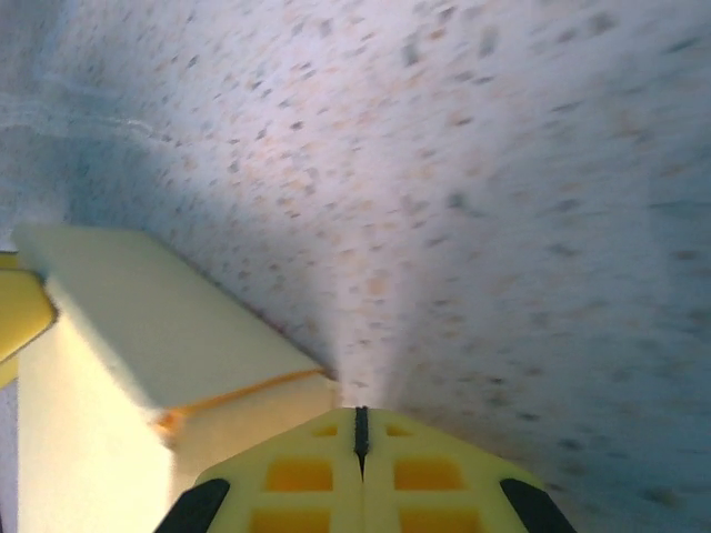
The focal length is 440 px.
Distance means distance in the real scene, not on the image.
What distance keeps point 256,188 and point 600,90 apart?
3.37 inches

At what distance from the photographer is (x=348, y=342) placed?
105mm

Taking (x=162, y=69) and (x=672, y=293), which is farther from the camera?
(x=162, y=69)

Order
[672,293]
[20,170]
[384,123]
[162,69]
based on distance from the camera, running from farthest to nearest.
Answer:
[20,170], [162,69], [384,123], [672,293]

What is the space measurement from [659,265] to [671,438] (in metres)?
0.026

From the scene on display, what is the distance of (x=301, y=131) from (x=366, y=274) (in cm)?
4.0

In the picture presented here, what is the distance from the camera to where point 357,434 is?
0.252ft

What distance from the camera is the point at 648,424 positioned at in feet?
0.219

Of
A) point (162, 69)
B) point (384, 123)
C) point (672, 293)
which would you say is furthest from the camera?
point (162, 69)

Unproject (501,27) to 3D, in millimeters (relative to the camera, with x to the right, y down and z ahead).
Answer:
(25, -42, 75)

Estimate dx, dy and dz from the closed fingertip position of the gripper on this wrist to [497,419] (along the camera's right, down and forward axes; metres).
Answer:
(0.025, -0.006, -0.011)

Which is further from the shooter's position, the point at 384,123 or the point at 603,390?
the point at 384,123

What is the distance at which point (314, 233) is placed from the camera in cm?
10.8

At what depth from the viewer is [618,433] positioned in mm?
70

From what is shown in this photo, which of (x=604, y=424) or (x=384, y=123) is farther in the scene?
(x=384, y=123)

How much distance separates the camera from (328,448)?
0.072 metres

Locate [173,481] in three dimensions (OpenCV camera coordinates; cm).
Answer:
(-3.5, 4.0, 8.1)

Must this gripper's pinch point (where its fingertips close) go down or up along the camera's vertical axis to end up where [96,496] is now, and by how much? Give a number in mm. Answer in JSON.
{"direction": "down", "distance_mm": 22}

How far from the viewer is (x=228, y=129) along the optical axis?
0.416 feet

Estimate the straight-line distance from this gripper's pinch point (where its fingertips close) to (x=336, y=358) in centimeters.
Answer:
2.1

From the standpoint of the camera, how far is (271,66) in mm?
112

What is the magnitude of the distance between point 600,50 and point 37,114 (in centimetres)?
27.3

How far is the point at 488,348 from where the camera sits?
82mm

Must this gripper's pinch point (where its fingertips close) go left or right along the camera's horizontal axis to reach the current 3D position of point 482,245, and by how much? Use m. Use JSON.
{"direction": "right", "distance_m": 0.022}

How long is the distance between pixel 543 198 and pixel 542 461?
4.7 centimetres

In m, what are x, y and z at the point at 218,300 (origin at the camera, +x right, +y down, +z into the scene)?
(-0.041, 0.009, 0.128)

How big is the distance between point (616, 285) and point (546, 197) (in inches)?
0.71
